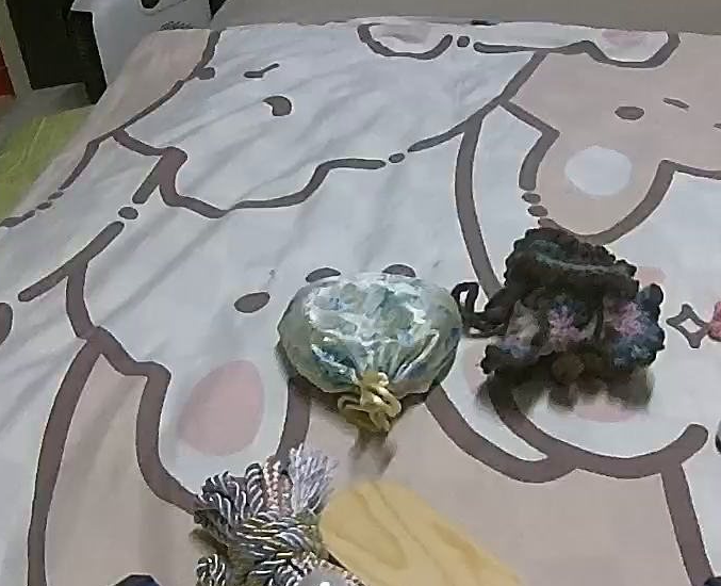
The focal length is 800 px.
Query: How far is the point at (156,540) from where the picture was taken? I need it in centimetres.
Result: Around 30.6 cm.
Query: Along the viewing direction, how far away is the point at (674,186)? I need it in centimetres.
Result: Around 49.7 cm.
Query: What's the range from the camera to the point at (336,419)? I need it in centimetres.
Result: Around 36.2 cm.
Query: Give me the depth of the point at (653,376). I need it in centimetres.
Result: Around 36.9 cm.
